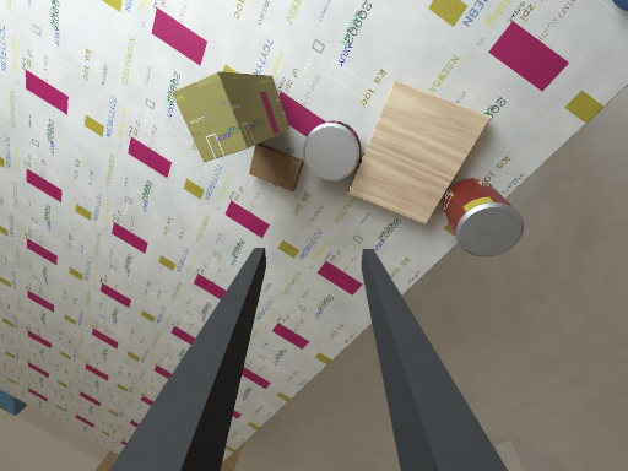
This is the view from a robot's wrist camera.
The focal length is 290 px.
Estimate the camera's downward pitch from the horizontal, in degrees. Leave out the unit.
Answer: 60
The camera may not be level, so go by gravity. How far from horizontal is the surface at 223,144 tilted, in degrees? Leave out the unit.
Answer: 0
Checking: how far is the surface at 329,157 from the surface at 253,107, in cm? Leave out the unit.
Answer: 13.0
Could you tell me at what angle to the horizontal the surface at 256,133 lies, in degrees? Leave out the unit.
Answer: 90
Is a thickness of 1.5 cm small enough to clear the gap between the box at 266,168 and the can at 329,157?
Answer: no
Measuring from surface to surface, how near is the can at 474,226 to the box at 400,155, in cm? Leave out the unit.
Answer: 0.6
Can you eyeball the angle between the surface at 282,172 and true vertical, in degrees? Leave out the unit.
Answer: 90
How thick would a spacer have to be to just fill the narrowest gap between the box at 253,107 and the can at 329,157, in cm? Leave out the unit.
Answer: 3.5
